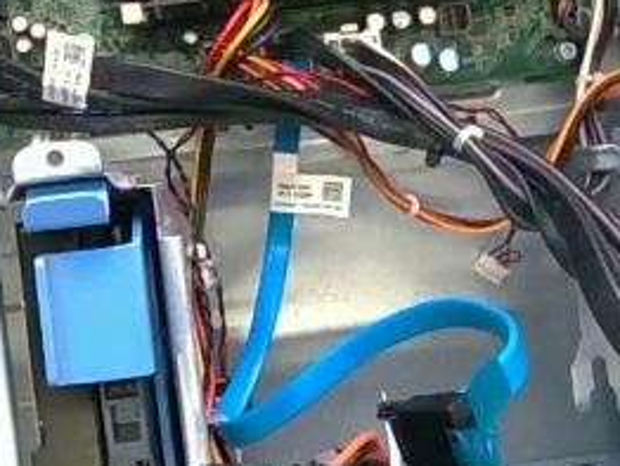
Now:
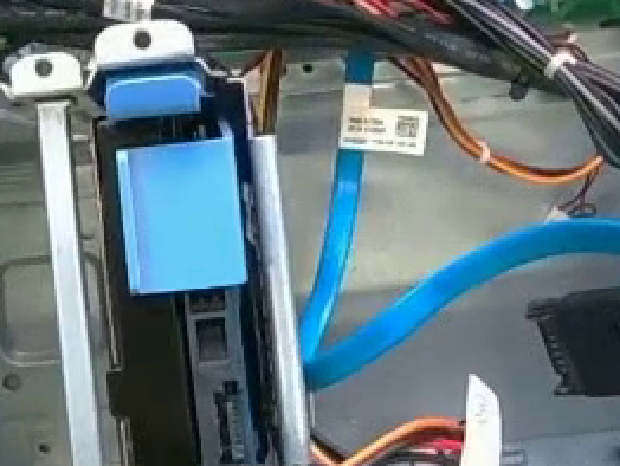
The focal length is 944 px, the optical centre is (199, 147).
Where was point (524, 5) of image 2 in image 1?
[448, 67]
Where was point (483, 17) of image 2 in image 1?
[398, 92]
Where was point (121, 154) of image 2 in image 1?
[39, 261]
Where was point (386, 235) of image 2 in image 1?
[324, 280]
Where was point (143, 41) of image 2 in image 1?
[55, 159]
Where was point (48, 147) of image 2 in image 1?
out of view
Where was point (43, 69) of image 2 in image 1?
out of view
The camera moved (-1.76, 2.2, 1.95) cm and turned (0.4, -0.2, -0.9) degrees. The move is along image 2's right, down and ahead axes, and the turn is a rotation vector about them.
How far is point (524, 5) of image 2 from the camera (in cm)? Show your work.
In image 1: (448, 67)
Lens distortion: small
Without the rotation = (448, 67) rotated by (-0.4, 0.2, 0.9) degrees = (453, 78)
Shift in y = 78 - 5 = 73 px
Pixels from centre = 78 - 147 = -69 px
Depth = (focal length × move down - pixels from centre × move ahead) / shift = (944 × 2.2 - (-69) × 1.95) / 73 = (2076.8 - (-134.55)) / 73 = 2211.35 / 73 = 30.3 cm
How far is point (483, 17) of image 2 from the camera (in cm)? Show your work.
In image 1: (398, 92)
Lens distortion: small
Without the rotation = (398, 92) rotated by (-0.4, 0.2, 0.9) degrees = (402, 102)
Shift in y = 102 - 17 = 85 px
Pixels from centre = 102 - 147 = -45 px
Depth = (focal length × move down - pixels from centre × move ahead) / shift = (944 × 2.2 - (-45) × 1.95) / 85 = (2076.8 - (-87.75)) / 85 = 2164.55 / 85 = 25.5 cm
